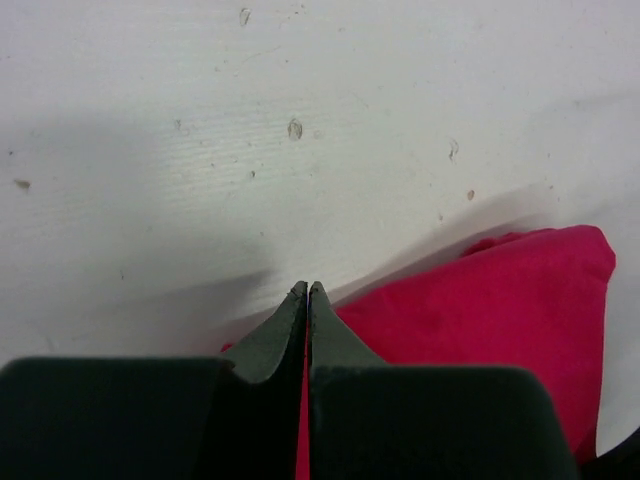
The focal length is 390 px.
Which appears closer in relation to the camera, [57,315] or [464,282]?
[57,315]

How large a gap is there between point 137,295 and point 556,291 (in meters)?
0.207

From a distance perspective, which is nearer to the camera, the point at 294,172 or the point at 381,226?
the point at 294,172

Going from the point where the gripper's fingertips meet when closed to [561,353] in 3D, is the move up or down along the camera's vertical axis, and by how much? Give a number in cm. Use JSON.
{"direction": "down", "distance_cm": 3.9}

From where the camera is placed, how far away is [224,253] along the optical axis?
149 mm

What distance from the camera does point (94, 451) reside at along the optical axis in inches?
1.15

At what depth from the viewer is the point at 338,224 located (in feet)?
0.560

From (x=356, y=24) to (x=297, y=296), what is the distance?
115 mm

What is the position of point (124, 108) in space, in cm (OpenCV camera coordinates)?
(-6.7, -4.4, 12.8)

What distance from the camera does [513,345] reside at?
0.205 meters

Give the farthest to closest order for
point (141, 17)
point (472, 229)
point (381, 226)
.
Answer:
point (472, 229) → point (381, 226) → point (141, 17)

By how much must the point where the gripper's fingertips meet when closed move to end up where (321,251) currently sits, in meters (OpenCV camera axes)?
(0.006, -0.021, 0.020)

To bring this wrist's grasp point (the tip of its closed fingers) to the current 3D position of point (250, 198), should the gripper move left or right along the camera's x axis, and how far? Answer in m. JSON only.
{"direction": "left", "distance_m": 0.021}

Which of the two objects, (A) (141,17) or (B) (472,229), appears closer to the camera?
(A) (141,17)

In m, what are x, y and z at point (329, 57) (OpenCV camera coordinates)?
(0.001, -0.076, 0.158)

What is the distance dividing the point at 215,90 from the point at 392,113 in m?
0.078

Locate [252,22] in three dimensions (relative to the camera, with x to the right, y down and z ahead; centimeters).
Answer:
(-2.7, -8.1, 14.2)

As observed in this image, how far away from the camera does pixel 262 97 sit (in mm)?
148

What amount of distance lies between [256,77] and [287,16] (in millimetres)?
27

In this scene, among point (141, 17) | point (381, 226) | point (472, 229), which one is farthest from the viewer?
point (472, 229)

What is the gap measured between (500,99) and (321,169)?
0.113 meters

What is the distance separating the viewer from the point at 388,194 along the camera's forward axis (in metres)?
0.180

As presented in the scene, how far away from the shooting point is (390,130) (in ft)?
0.578

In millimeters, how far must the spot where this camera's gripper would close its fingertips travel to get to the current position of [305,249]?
27

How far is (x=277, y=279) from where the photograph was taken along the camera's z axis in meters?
0.161

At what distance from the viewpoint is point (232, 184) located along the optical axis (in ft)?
0.483

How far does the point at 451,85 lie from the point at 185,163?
0.131 m
